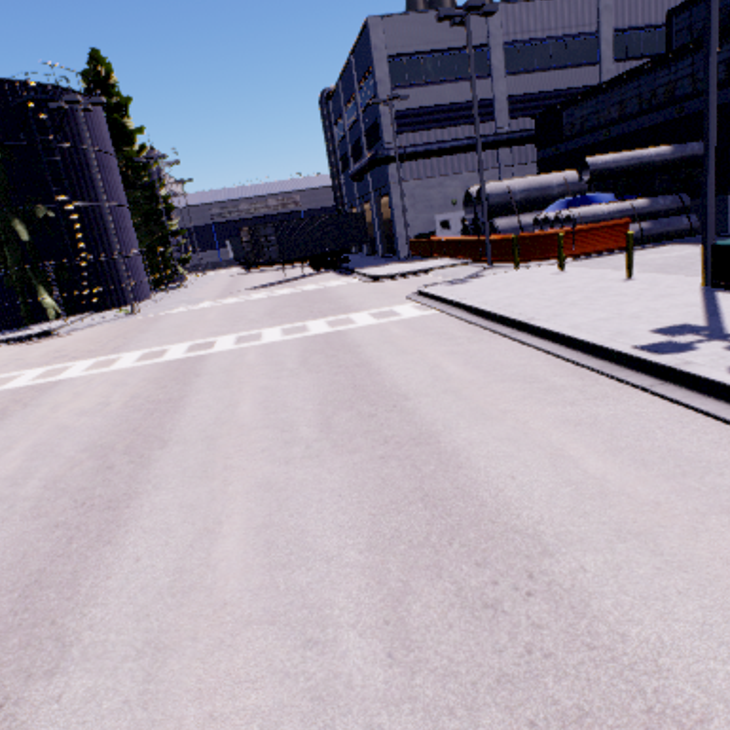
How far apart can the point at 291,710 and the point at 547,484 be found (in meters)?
3.38

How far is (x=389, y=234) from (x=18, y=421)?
1548 inches

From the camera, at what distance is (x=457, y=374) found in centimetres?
1051

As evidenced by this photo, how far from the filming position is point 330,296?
1055 inches

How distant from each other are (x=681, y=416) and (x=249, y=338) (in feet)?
44.5

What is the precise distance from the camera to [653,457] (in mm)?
6033

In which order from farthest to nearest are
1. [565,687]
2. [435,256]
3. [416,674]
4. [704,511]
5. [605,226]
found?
[435,256]
[605,226]
[704,511]
[416,674]
[565,687]

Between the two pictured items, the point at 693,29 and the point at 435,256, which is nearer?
the point at 693,29

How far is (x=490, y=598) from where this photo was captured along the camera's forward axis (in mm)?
4201

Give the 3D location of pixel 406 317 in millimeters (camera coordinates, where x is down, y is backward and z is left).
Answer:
(-1304, -17704, -1241)

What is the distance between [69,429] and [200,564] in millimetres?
6800

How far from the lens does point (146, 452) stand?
352 inches

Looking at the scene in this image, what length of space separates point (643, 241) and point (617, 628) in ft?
86.0

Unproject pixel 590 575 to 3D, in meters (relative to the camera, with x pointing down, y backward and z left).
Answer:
(1.55, -4.27, -1.66)

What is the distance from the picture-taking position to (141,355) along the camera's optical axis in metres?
18.4

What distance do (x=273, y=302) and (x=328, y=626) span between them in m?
24.7

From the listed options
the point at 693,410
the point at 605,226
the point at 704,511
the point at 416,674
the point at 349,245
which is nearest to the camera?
the point at 416,674

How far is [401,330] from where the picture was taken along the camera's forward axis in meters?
15.7

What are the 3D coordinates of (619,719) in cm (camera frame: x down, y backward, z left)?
(188, -300, -135)

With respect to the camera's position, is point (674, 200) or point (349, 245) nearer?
point (674, 200)

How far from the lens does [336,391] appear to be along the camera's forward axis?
10.7 m

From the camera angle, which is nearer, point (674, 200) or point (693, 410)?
point (693, 410)

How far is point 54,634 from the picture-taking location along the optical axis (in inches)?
183
